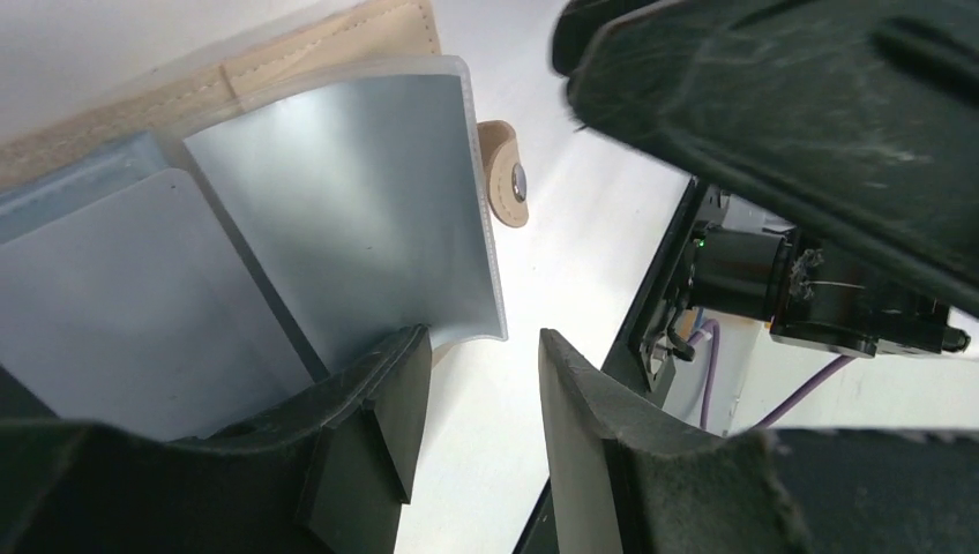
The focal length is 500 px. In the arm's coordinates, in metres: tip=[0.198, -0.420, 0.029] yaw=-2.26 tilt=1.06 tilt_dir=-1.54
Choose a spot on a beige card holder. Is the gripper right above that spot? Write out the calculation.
Beige card holder: pixel (382, 29)
Where the gripper would land: (480, 338)
Error right in the picture ≈ -0.017 m
Error up in the picture ≈ 0.083 m
Picture right, in the arm's axes = (cos(yaw), sin(yaw)) = (cos(-2.26), sin(-2.26)) = (-0.636, -0.772)
Picture up, in the arm's axes = (-sin(yaw), cos(yaw)) = (0.772, -0.636)
Move = error right × picture right + error up × picture up = -0.017 × (-0.636, -0.772) + 0.083 × (0.772, -0.636) = (0.075, -0.040) m
Goal = tip + move = (0.198, -0.420) + (0.075, -0.040) = (0.273, -0.460) m
Distance to move = √(0.075² + (-0.040)²) = 0.085 m
Lined up (within 0.02 m)? 0.085 ≥ 0.02, so no
